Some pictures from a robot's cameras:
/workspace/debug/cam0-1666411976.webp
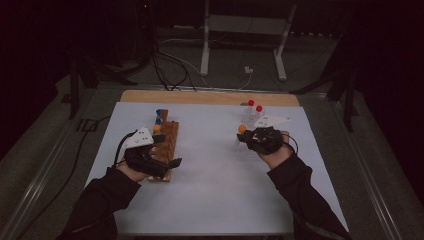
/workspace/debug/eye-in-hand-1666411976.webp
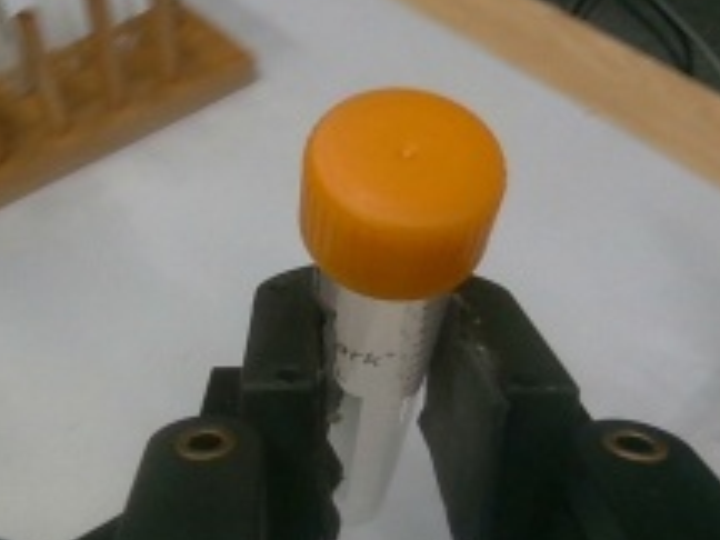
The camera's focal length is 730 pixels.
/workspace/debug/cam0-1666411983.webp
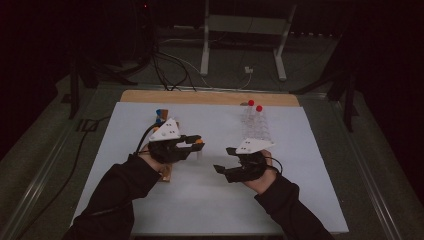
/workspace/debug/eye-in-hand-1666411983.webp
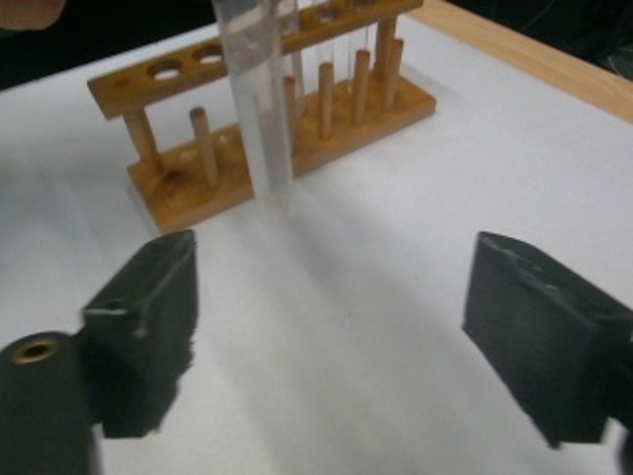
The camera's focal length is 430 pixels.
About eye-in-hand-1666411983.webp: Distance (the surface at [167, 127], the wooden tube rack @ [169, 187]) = 3.6 in
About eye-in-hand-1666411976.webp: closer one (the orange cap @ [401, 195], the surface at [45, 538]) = the orange cap @ [401, 195]
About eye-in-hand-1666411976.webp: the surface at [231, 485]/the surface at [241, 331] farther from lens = the surface at [241, 331]
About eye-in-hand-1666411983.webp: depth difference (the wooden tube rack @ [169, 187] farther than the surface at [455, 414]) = 3.1 in
